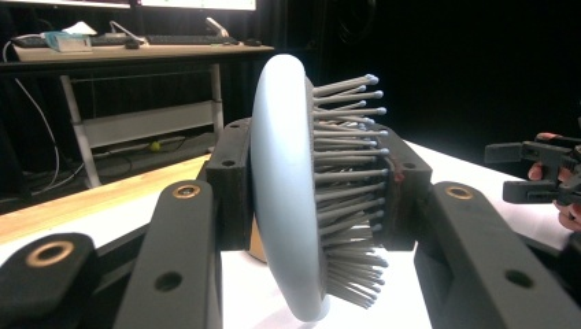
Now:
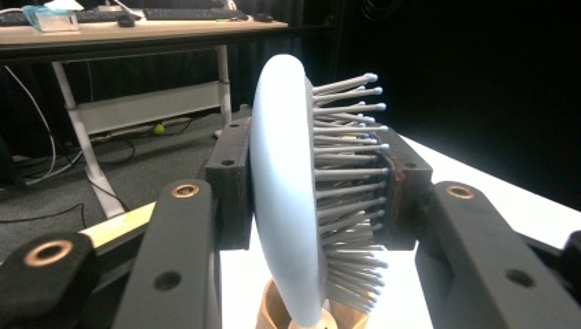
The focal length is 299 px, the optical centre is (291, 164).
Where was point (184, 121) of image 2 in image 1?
[178, 139]
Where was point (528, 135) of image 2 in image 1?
[483, 135]
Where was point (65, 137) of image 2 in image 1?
[67, 154]
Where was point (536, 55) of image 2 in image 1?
[482, 68]
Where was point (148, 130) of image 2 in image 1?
[144, 148]
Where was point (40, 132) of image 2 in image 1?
[45, 146]
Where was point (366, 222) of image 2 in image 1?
moved
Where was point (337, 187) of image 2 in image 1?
moved
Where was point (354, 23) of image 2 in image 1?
[332, 47]
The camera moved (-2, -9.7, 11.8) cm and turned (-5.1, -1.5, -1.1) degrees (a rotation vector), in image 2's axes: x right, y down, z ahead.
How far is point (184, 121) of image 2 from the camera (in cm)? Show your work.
In image 1: (178, 139)
Lens distortion: small
With the camera's turn undone = (178, 139) rotated by (5.1, 1.5, 1.1) degrees = (186, 110)
Disparity in y = 110 - 121 = -11 px
Pixels from centre = 110 - 164 = -54 px
Depth = (focal length * move down - pixels from centre * move ahead) / disparity = (299 * (-9.7) - (-54) * 11.8) / (-11) = (-2900.3 - (-637.2)) / (-11) = -2263.1 / (-11) = 205.7 cm
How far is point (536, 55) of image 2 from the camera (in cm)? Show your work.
In image 1: (482, 68)
Lens distortion: small
With the camera's turn undone = (482, 68) rotated by (5.1, 1.5, 1.1) degrees = (502, 40)
Disparity in x = 502 - 536 = -34 px
Pixels from centre = 502 - 291 = 211 px
Depth = (focal length * move right - pixels from centre * move ahead) / disparity = (299 * (-2) - 211 * 11.8) / (-34) = (-598 - 2489.8) / (-34) = -3087.8 / (-34) = 90.8 cm
